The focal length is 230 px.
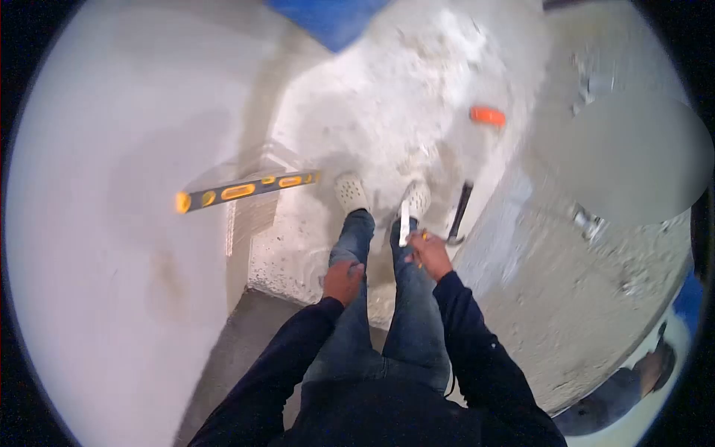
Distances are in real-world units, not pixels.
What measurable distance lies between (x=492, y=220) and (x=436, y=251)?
59.0cm

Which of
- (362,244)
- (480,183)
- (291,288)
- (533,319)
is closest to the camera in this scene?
(533,319)

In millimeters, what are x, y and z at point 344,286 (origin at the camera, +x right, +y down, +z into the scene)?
(-34, 139, 515)

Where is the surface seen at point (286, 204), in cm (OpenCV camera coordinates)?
(-33.9, -9.5, 104.0)

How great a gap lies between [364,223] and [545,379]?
2.668 feet

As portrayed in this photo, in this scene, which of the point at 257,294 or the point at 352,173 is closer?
the point at 352,173

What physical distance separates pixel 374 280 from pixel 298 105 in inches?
37.86

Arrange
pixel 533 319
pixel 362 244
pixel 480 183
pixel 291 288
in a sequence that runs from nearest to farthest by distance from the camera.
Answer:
pixel 533 319 → pixel 362 244 → pixel 480 183 → pixel 291 288

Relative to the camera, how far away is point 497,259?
771mm

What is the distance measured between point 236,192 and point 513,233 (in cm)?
94.1

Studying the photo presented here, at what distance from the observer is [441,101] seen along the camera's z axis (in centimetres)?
78.7

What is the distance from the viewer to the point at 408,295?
608 millimetres

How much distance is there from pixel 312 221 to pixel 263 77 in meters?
0.678

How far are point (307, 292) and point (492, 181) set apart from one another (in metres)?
1.141

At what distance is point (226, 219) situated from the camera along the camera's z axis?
2.377 feet

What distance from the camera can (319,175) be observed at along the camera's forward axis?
968 millimetres

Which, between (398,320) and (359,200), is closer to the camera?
(398,320)

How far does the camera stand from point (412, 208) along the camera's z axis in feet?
3.137

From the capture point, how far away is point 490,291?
75.0 cm

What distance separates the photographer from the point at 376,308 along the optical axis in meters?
1.325

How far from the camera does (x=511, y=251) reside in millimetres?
707

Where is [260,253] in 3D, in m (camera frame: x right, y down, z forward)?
(-0.539, 0.156, 1.178)
